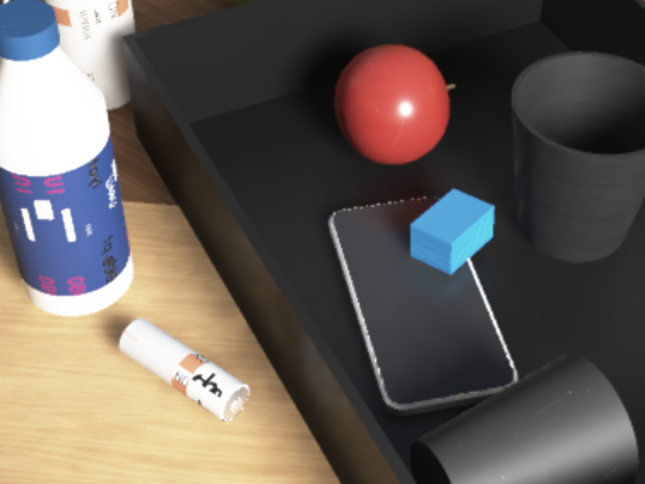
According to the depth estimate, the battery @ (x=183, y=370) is 59.5 centimeters from the camera.
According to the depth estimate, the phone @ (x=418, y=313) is 63.4 centimeters from the camera.
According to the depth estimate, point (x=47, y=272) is 62.4 centimeters from the camera.
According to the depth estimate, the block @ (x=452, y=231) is 64.4 centimeters from the camera.
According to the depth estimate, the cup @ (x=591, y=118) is 68.2 centimeters from the camera.
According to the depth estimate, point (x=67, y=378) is 61.6 centimeters from the camera.
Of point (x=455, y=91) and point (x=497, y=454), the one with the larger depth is point (x=455, y=91).
